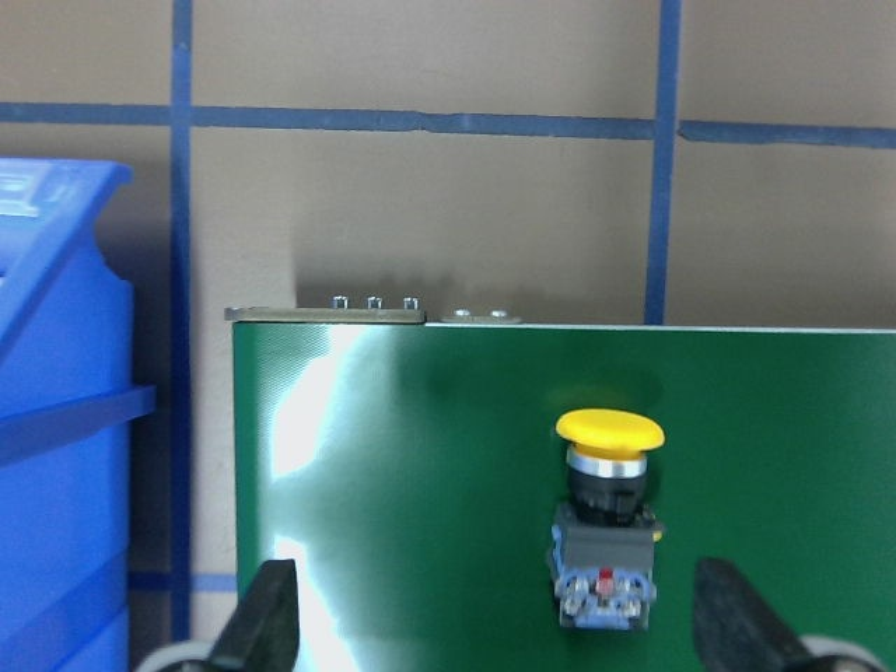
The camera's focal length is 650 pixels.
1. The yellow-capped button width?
1.9 cm
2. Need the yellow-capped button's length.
4.1 cm
